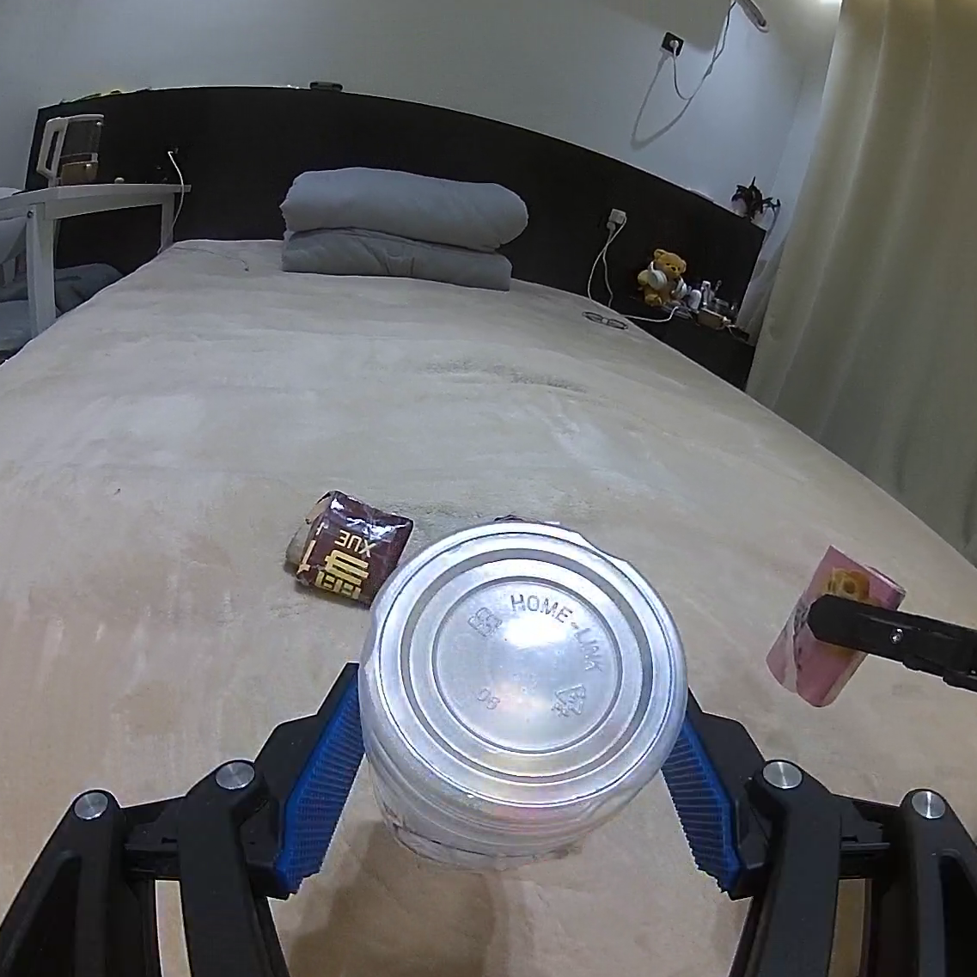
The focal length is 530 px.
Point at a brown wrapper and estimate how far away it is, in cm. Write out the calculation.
Position in the image: (351, 558)
Endpoints: (328, 593), (365, 503)
Apparent size = √((365 − 328)² + (593 − 503)²) = 97 px
Real size ≈ 5.6 cm
Distance from the camera = focal length × real size ÷ apparent size = 530 × 5.6 ÷ 97 = 30.6 cm
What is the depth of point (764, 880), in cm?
5.7
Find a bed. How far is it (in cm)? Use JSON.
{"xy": [165, 449], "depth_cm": 33.5}
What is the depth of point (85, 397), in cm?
37.5
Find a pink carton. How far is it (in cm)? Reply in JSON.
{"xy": [819, 670], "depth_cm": 18.9}
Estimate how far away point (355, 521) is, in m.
0.293
